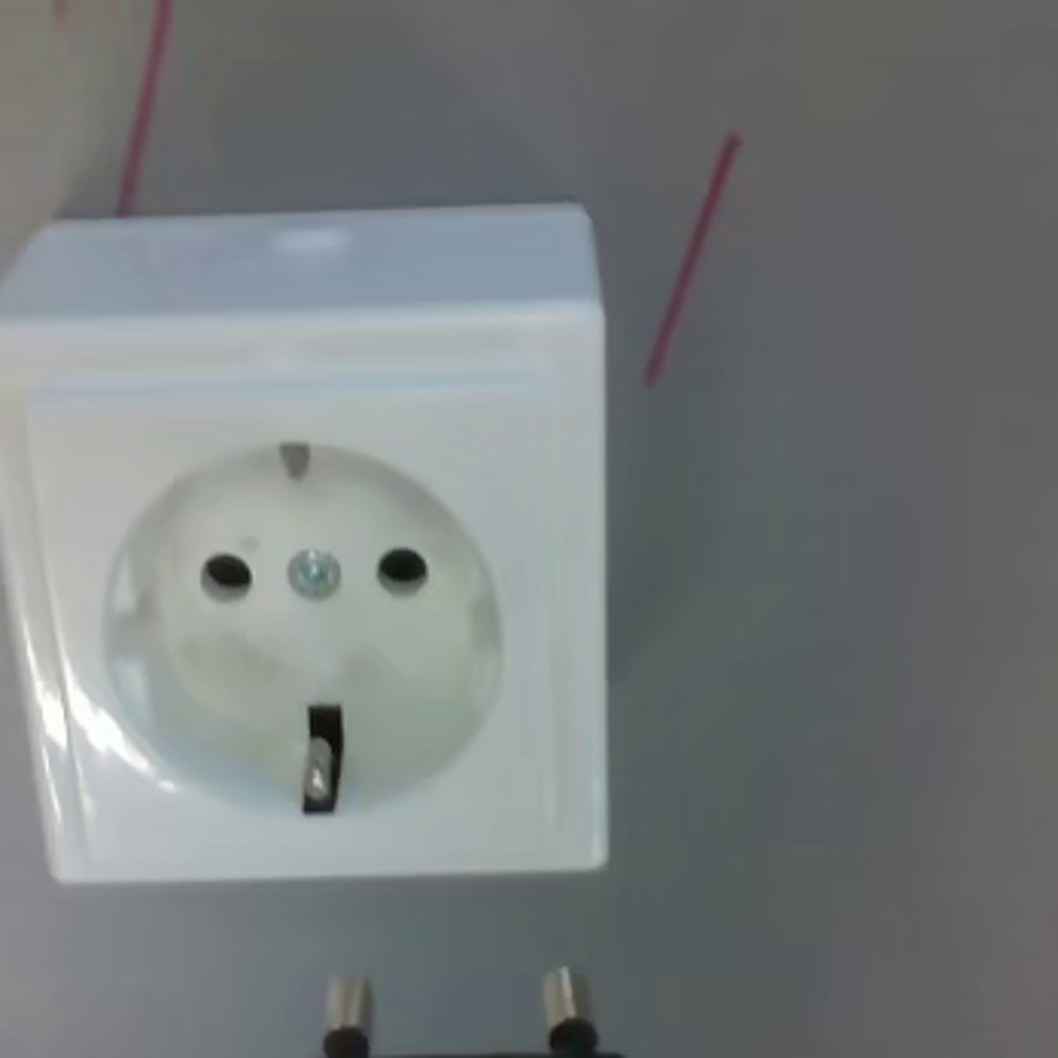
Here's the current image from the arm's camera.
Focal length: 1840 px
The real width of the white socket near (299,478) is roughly 5.8 cm.
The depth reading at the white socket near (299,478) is 18.1 cm.
